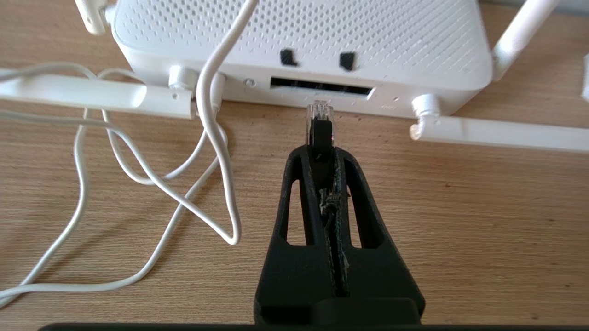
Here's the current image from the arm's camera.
The real-world distance between point (146, 44) and the router at (298, 41) is approximately 7.9 centimeters.
Of the router at (298, 41) and point (478, 102), the one nearer the lens is the router at (298, 41).
The z-distance from the camera to point (146, 44) is 15.1 centimeters.
From where the picture was taken, point (45, 24) is about 19.1 centimeters away.
The camera sees point (36, 170) at a depth of 16.0 centimeters.
